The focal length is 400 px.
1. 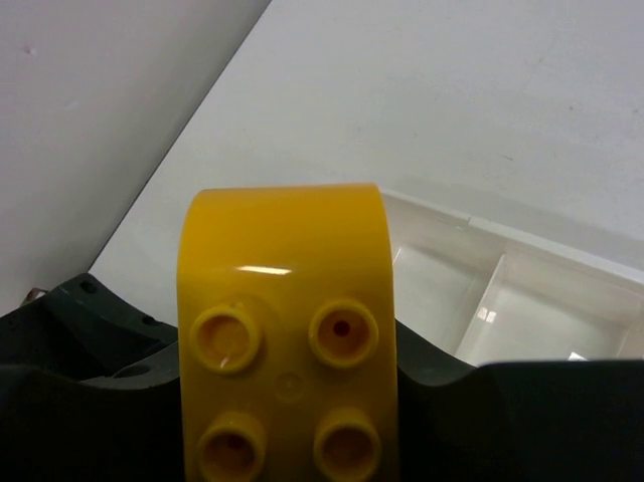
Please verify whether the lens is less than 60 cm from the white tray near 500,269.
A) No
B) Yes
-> B)
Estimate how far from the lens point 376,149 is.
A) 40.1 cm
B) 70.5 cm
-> A)
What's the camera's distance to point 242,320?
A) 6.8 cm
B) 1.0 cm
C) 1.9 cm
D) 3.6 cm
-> A)
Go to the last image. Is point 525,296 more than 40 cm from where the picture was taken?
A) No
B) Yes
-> A)
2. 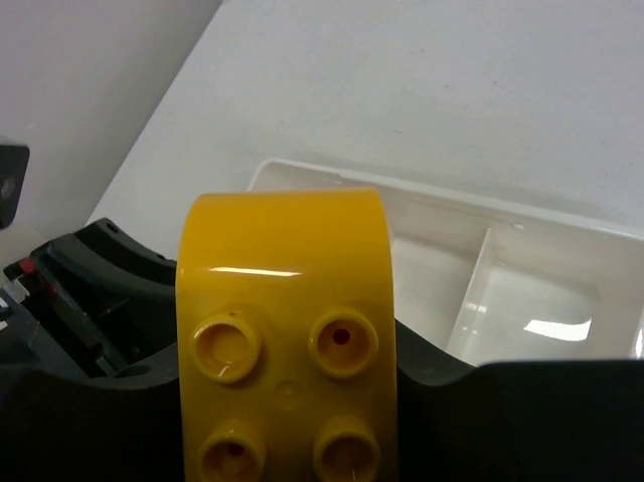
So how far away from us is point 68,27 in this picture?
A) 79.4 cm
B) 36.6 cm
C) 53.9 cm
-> C)
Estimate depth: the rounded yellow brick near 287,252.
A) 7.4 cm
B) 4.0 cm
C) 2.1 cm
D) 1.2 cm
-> A)
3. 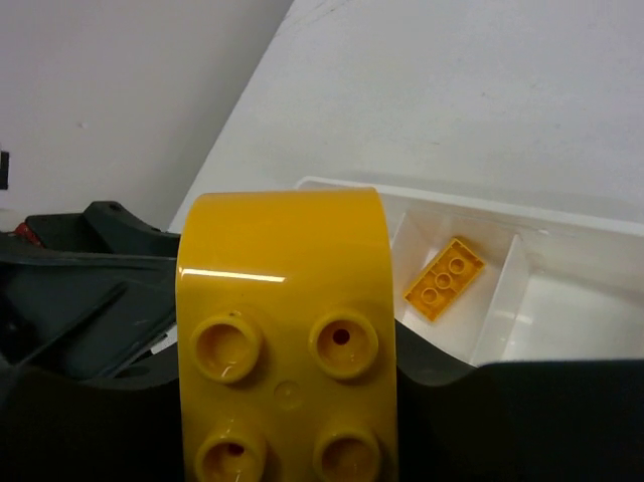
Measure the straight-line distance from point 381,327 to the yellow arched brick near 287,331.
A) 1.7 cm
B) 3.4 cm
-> A)
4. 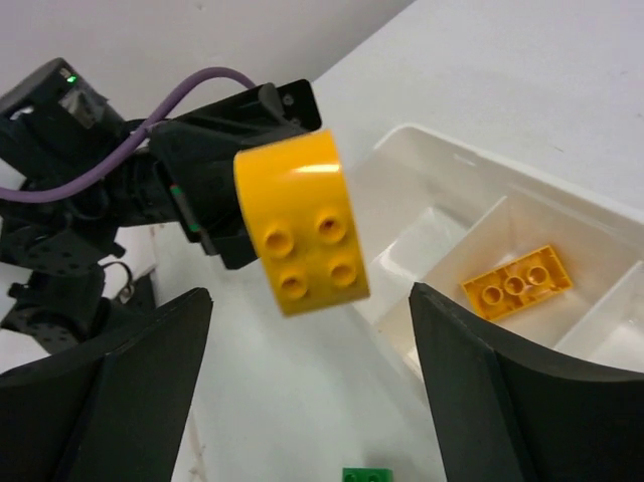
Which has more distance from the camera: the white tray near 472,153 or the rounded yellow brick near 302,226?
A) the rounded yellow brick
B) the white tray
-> B)
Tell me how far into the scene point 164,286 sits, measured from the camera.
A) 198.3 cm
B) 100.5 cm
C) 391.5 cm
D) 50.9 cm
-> D)
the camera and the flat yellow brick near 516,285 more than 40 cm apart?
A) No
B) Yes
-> A)
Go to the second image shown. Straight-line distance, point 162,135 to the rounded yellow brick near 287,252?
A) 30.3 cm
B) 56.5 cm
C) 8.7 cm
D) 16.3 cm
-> B)
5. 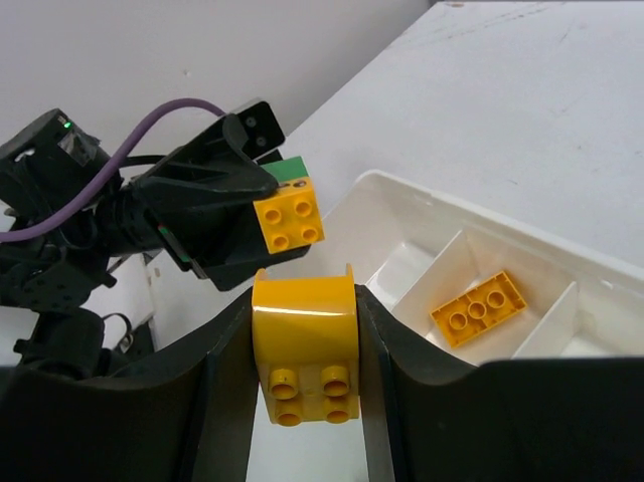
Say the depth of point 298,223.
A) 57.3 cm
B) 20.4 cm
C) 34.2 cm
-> B)
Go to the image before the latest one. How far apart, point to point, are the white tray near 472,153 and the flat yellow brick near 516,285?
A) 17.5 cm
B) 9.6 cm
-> B)
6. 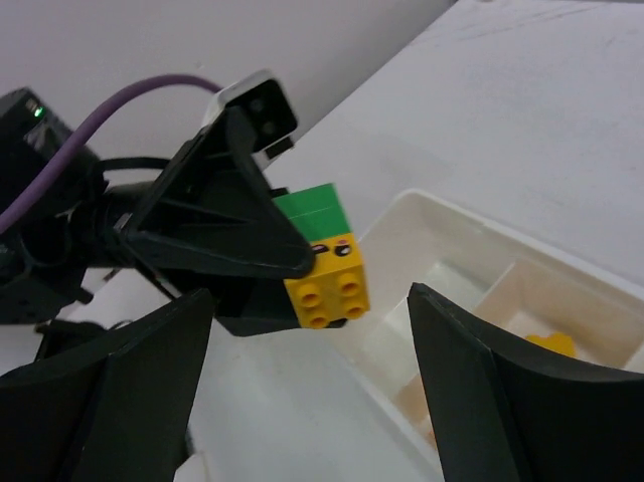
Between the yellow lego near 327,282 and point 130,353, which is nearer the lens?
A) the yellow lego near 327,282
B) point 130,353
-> B)
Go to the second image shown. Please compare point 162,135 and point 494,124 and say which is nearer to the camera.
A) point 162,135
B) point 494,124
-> B)
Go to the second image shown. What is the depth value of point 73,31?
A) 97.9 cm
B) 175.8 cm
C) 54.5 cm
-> C)
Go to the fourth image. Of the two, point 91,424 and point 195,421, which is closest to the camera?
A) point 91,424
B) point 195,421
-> A)
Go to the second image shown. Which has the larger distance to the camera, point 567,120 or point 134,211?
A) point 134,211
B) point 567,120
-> A)
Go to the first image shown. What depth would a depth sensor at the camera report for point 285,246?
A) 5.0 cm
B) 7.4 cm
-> B)
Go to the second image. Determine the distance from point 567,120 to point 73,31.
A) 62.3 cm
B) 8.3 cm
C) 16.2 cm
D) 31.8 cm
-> A)
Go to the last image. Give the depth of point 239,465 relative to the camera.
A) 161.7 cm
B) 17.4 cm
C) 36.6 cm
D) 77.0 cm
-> C)
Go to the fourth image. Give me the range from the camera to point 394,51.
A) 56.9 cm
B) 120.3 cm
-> A)
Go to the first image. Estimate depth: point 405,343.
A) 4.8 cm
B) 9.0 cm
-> B)
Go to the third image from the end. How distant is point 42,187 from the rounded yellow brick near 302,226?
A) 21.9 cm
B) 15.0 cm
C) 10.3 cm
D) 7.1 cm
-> A)
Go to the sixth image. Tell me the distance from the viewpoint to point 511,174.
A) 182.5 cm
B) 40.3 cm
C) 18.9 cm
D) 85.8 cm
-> B)
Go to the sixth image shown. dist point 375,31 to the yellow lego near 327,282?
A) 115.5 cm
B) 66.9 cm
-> B)
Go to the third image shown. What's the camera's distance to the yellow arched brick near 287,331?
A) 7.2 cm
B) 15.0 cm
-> A)
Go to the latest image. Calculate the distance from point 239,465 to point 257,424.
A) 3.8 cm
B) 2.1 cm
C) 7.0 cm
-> A)
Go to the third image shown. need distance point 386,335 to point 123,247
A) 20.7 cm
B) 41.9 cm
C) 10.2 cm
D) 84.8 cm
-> A)
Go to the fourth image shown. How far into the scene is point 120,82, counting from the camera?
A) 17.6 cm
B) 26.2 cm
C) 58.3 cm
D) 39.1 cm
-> C)
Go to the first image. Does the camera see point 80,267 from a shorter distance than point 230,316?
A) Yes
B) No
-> B)
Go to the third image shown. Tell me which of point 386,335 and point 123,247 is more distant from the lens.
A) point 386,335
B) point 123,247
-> B)
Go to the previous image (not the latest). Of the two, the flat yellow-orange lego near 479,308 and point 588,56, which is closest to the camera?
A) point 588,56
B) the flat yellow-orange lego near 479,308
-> B)
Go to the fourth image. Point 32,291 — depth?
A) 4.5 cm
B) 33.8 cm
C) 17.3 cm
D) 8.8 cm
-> B)
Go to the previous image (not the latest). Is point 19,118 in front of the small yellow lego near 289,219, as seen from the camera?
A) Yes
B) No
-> B)
